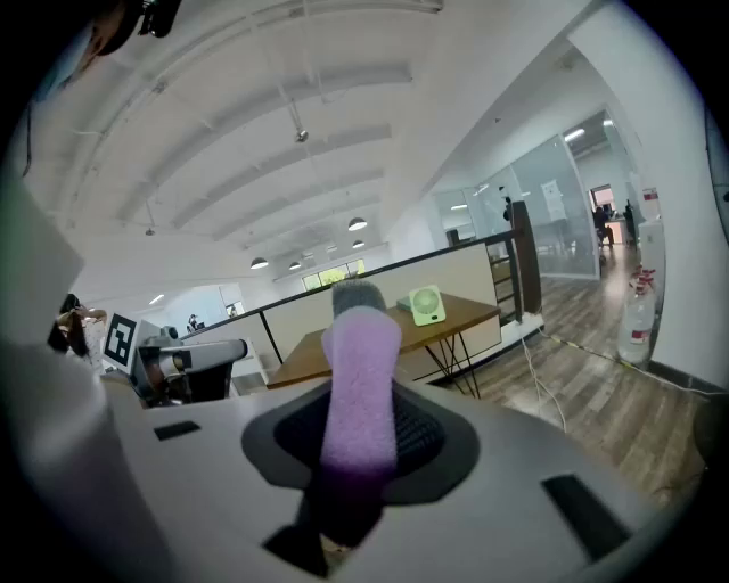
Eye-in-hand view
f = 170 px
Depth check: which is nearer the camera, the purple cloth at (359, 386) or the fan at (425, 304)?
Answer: Of the purple cloth at (359, 386) and the fan at (425, 304), the one in front from the camera's view is the purple cloth.
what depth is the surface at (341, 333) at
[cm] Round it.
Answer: The camera sees the surface at (341, 333) at a depth of 10 cm.
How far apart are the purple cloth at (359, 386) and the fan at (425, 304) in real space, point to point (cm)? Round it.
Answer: Straight-line distance, the purple cloth at (359, 386) to the fan at (425, 304): 70 cm.
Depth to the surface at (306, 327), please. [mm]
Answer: The surface at (306, 327) has a depth from the camera of 1177 mm.
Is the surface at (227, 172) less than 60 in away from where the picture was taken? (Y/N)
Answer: N
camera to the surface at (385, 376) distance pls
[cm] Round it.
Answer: The depth of the surface at (385, 376) is 8 cm.
